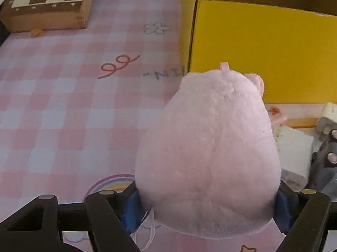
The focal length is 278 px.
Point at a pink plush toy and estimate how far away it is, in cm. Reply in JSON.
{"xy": [209, 156], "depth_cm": 11.0}
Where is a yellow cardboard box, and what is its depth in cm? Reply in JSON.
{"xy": [283, 49], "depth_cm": 25.6}
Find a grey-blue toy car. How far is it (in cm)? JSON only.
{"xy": [333, 170], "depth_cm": 20.6}
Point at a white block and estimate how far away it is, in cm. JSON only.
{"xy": [295, 151], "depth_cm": 23.2}
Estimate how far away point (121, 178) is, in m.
0.222
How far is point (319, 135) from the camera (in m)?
0.288
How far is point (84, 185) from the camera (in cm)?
21.1
